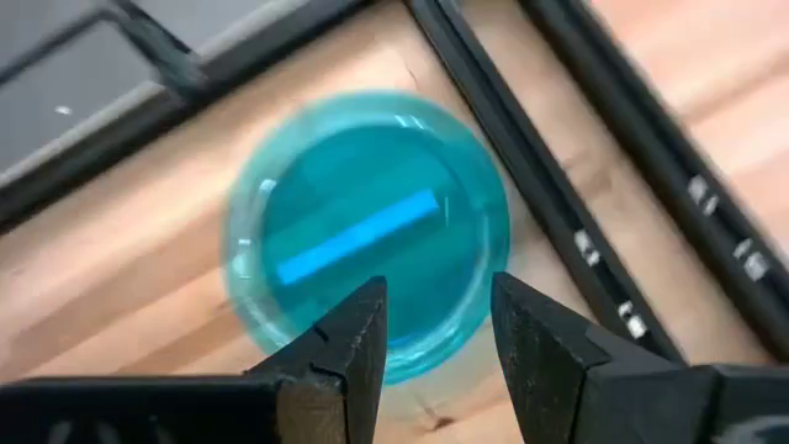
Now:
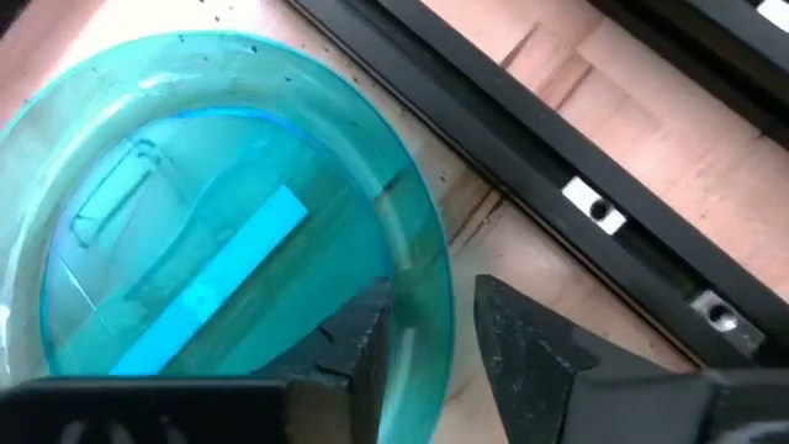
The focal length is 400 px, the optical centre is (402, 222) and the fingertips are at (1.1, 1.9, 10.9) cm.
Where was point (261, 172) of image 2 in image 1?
[418, 176]
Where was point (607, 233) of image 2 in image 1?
[589, 265]
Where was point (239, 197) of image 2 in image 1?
[405, 186]
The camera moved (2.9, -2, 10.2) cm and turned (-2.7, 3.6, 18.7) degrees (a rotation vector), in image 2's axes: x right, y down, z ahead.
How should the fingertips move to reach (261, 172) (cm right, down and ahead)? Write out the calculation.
Match in image 1: (418, 176)
Lens distortion: small
With the camera's turn undone = (418, 176) rotated by (2.7, -3.6, -18.7) degrees = (375, 158)
Shift in x = 375 - 261 = 114 px
Pixels from centre = 375 - 402 = -27 px
Depth = (focal length * move right - pixels from centre * move ahead) / shift = (400 * 2.9 - (-27) * 10.2) / 114 = (1160 - (-275.4)) / 114 = 1435.4 / 114 = 12.6 cm
Right of the camera = (x - centre x) * depth / focal length = (261 - 402) * 12.6 / 400 = -4.4 cm
Down from the camera = (y - centre y) * depth / focal length = (172 - 222) * 12.6 / 400 = -1.6 cm
Offset = (right, down, depth) - fingertips = (-4.4, -1.6, 12.6) - (1.1, 1.9, 10.9) = (-5.5, -3.5, 1.7) cm
Between the fingers? no
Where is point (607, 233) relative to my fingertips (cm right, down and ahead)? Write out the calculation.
Match in image 1: (589, 265)
Lens distortion: small
With the camera's turn undone = (589, 265) rotated by (2.7, -3.6, -18.7) degrees = (560, 189)
Shift in x = 560 - 607 = -47 px
Pixels from centre = 560 - 402 = 158 px
Depth = (focal length * move right - pixels from centre * move ahead) / shift = (400 * 2.9 - 158 * 10.2) / (-47) = (1160 - 1611.6) / (-47) = -451.6 / (-47) = 9.6 cm
Right of the camera = (x - centre x) * depth / focal length = (607 - 402) * 9.6 / 400 = 4.9 cm
Down from the camera = (y - centre y) * depth / focal length = (233 - 222) * 9.6 / 400 = 0.3 cm
Offset = (right, down, depth) - fingertips = (4.9, 0.3, 9.6) - (1.1, 1.9, 10.9) = (3.8, -1.6, -1.3) cm
Between the fingers? no
